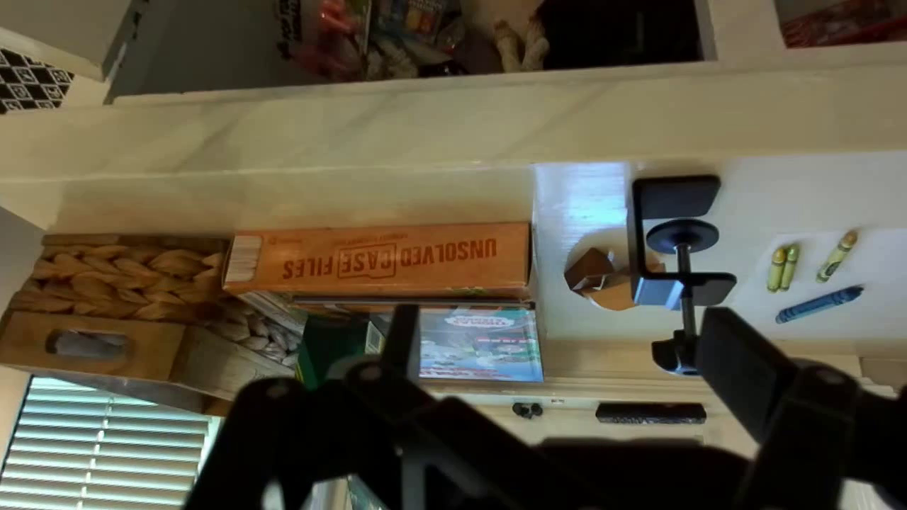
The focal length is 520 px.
- Length of the orange box at (389, 262)?
- ~24.7 centimetres
- how far away is the black clamp at (672, 198) from the camera in this shot
- ~33.2 centimetres
- Camera distance of the orange box at (389, 262)?
- ~40.3 centimetres
- how far between the black clamp at (672, 198) and the orange box at (389, 262)
- ~20.7 centimetres
- Grasp planning: width of the orange box at (389, 262)?
- ~5.5 centimetres
